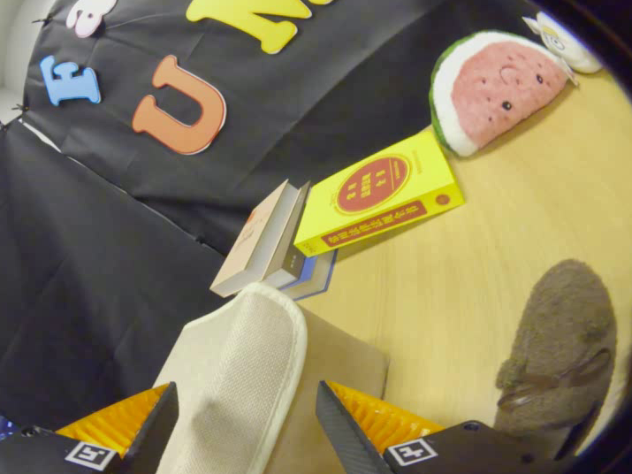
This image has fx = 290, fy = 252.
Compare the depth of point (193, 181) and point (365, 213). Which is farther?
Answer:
point (193, 181)
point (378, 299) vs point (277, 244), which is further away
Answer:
point (277, 244)
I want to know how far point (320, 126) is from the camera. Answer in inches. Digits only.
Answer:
27.6
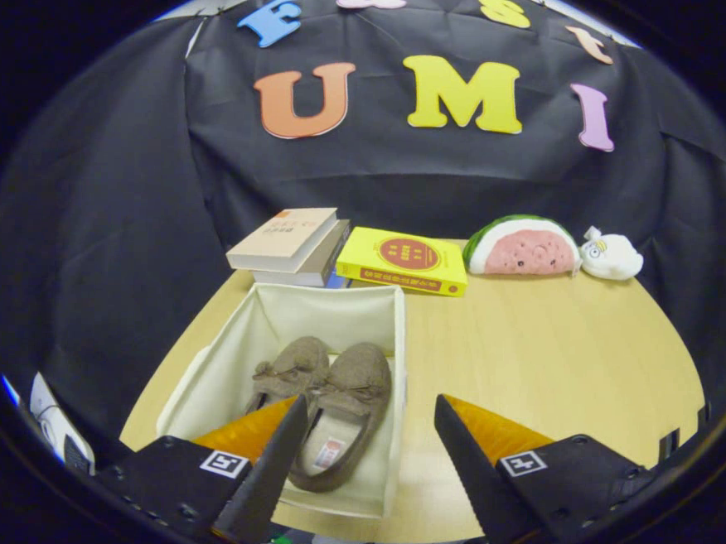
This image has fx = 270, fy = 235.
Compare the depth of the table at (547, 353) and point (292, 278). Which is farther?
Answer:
point (292, 278)
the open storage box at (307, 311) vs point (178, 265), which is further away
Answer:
point (178, 265)
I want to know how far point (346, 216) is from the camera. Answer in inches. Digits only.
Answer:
34.7
